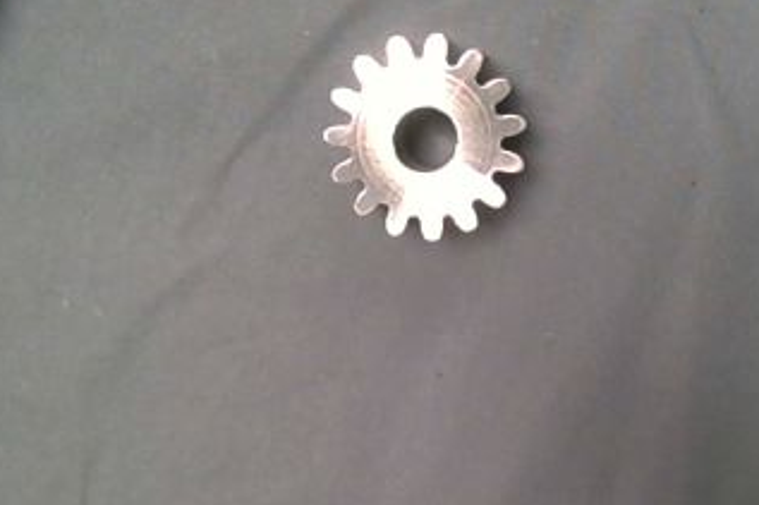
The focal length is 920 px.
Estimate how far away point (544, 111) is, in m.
0.25
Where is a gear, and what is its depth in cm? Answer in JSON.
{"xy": [415, 82], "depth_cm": 23.7}
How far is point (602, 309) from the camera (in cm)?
26.6
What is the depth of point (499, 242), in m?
0.26
